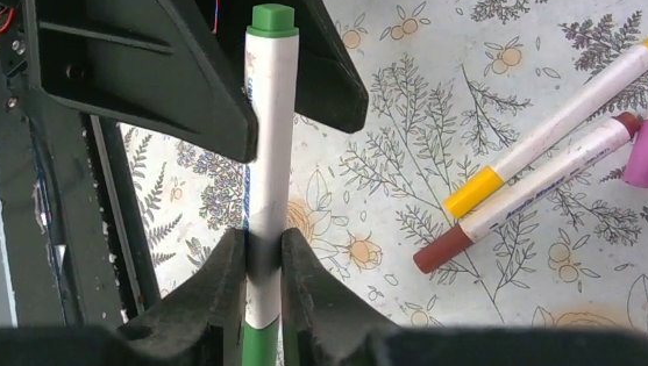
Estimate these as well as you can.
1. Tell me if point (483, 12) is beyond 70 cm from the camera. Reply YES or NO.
NO
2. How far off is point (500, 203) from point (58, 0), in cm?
Around 21.6 cm.
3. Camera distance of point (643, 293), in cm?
Estimated at 24.3 cm.
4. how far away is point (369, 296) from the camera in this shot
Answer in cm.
Roughly 29.2 cm from the viewpoint.
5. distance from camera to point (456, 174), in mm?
About 283 mm.
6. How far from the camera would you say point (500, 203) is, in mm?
Around 262 mm.
